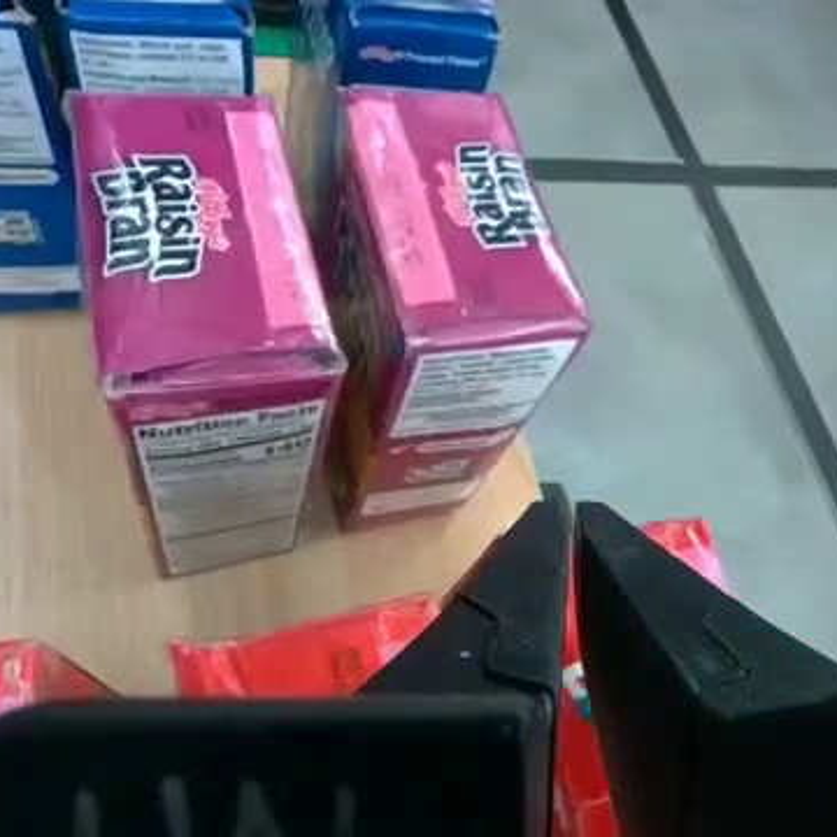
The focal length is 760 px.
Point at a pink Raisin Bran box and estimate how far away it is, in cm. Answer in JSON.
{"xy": [215, 338], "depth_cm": 13.6}
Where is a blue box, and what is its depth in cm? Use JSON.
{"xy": [161, 47], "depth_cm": 17.3}
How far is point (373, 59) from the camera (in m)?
0.197
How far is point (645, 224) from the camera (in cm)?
178.4
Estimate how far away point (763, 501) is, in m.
1.508
